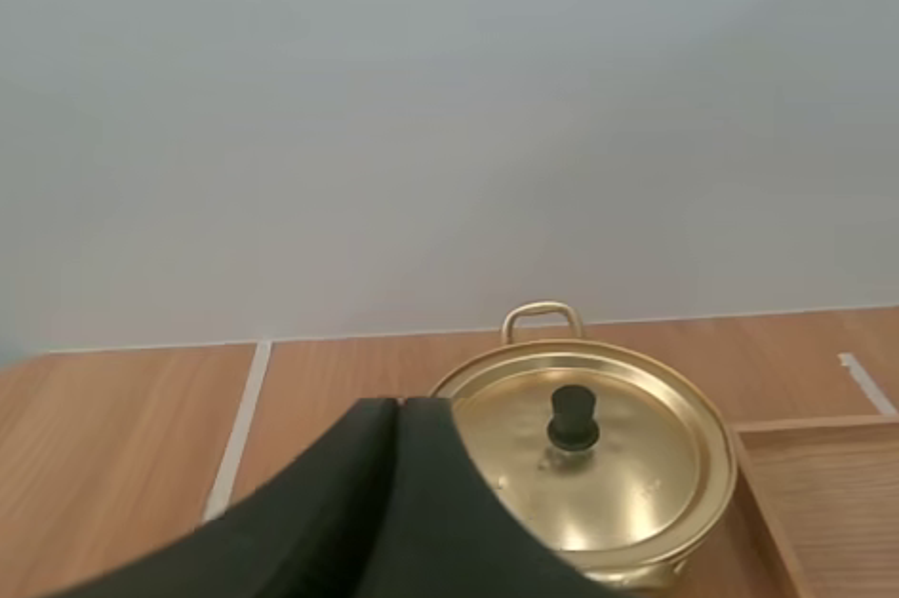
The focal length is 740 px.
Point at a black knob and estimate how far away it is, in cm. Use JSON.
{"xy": [572, 431], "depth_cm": 38.4}
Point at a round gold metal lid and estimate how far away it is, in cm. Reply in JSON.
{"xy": [635, 498], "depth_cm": 36.1}
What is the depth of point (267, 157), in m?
0.528
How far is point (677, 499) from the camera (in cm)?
36.2
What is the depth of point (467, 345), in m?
0.591
